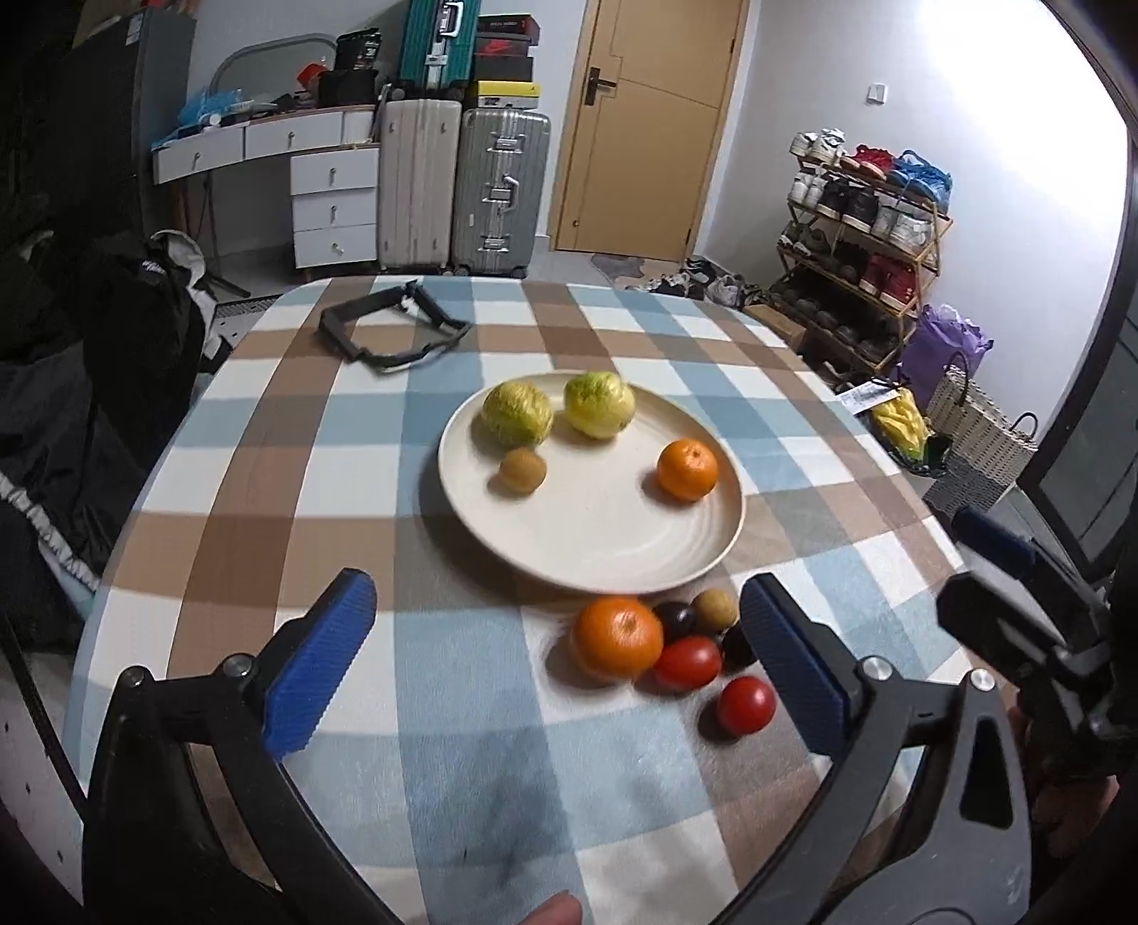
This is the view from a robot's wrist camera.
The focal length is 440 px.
the small orange width across: 4.4cm
estimated width of the small brown fruit: 2.8cm
farther one between the table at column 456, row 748 and the plate: the plate
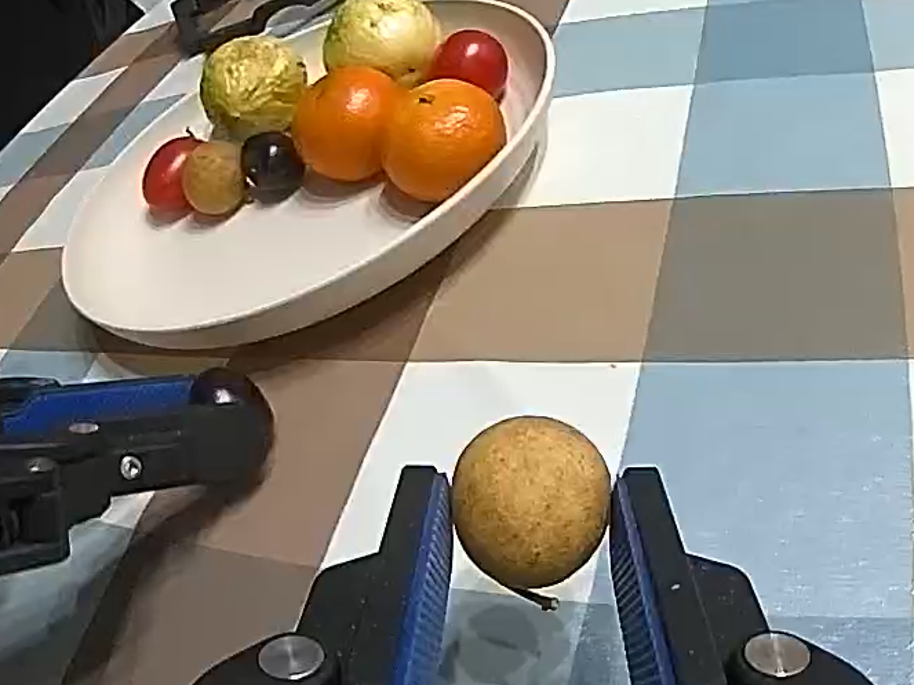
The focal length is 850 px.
the brown longan width across: 2.5cm
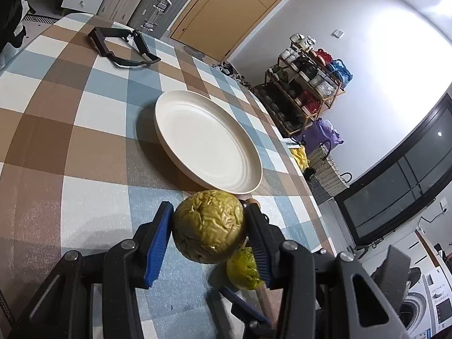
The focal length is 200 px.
the wrinkled guava width across: 4.2cm
